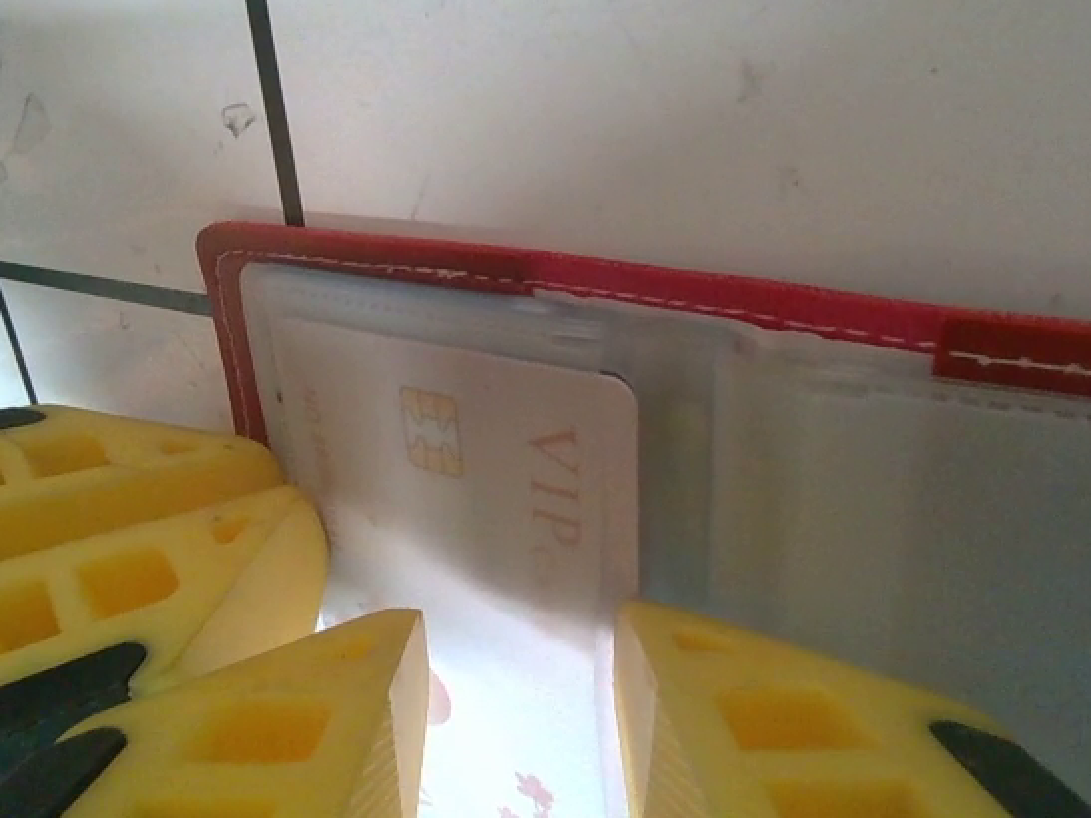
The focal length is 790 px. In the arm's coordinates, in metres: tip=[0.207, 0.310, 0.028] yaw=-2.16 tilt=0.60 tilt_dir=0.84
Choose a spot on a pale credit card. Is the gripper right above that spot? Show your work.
Pale credit card: pixel (463, 447)
Spot straight below the gripper: (550, 612)
Offset right in the image ≈ -0.011 m
Offset up in the image ≈ 0.020 m
Image right, in the arm's axes = (cos(yaw), sin(yaw)) = (cos(-2.16), sin(-2.16)) = (-0.556, -0.831)
Image up, in the arm's axes = (-sin(yaw), cos(yaw)) = (0.831, -0.556)
Move = offset right × image right + offset up × image up = -0.011 × (-0.556, -0.831) + 0.020 × (0.831, -0.556) = (0.023, -0.002) m
Goal = tip + move = (0.207, 0.310) + (0.023, -0.002) = (0.230, 0.308) m
Distance to move = √(0.023² + (-0.002)²) = 0.023 m
Lined up (within 0.02 m)? 0.023 ≥ 0.02, so no
